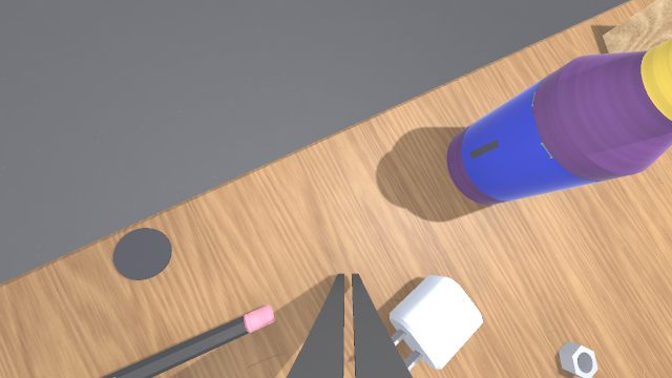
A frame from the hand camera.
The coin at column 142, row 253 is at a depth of 5.3 inches.
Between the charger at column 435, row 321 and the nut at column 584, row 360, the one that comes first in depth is the charger.
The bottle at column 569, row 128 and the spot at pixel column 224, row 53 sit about 51.5 inches from each other.
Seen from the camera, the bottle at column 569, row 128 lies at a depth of 4.4 inches.
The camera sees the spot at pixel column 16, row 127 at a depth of 38.0 inches.
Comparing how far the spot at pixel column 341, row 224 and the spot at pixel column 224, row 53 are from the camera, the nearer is the spot at pixel column 341, row 224.
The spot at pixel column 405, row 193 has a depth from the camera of 6.8 inches.
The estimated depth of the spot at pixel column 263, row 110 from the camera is 45.8 inches.
